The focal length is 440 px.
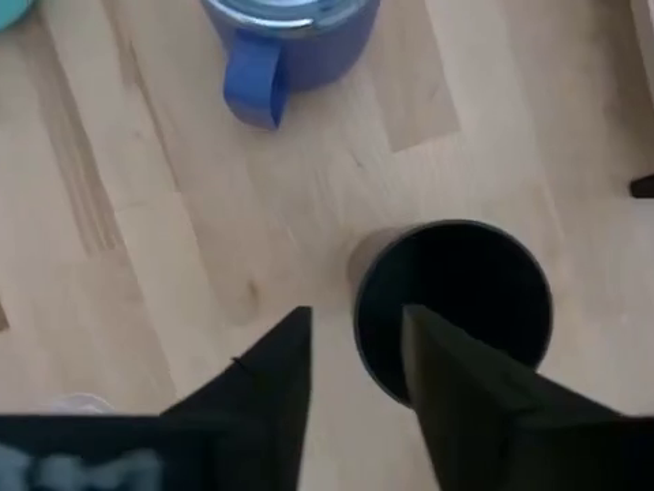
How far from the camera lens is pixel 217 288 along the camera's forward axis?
0.292 meters

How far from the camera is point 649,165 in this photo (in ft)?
0.966

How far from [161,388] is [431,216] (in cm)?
21.7

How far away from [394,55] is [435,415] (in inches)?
9.96

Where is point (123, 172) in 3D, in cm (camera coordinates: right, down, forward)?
(-13.4, -4.8, 28.3)

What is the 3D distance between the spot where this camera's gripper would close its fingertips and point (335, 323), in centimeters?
19.0

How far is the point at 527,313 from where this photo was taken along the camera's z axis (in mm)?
176

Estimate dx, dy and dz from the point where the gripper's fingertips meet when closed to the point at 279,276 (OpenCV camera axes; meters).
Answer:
(-0.039, 0.002, 0.183)

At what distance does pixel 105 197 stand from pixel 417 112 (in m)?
0.211

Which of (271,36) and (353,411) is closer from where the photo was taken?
(271,36)

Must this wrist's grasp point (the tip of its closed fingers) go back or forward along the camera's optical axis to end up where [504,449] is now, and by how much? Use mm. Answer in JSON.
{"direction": "back", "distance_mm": 50}

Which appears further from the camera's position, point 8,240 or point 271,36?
point 8,240

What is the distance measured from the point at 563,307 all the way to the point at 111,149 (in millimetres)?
319

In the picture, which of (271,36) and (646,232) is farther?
(646,232)

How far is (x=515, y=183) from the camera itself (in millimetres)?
293

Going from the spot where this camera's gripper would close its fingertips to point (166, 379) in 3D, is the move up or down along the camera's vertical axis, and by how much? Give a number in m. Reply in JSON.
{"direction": "down", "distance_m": 0.073}

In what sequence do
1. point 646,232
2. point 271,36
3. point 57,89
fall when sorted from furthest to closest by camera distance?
1. point 646,232
2. point 57,89
3. point 271,36

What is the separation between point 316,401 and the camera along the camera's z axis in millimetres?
301

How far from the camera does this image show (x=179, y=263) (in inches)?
11.39

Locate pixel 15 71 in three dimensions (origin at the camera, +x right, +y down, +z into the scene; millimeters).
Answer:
(-201, -112, 275)

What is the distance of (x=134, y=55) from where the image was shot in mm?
277

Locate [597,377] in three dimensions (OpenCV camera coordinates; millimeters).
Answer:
(186, 91, 306)

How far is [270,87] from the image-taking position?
0.657 ft

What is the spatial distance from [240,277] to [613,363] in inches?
10.31

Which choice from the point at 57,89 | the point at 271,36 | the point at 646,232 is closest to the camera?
the point at 271,36

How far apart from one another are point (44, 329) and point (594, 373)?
0.377m

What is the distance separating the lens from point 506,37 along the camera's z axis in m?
0.284
